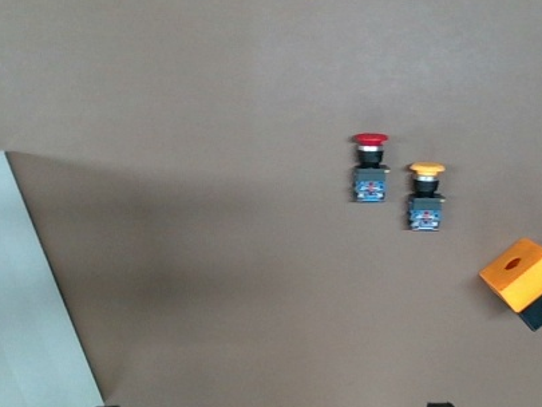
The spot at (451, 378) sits 65.1 centimeters from the camera.
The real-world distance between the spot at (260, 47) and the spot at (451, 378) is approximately 47.8 centimeters.
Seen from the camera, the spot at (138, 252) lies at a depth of 65.1 centimeters.
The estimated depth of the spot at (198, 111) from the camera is 61.9 centimeters.
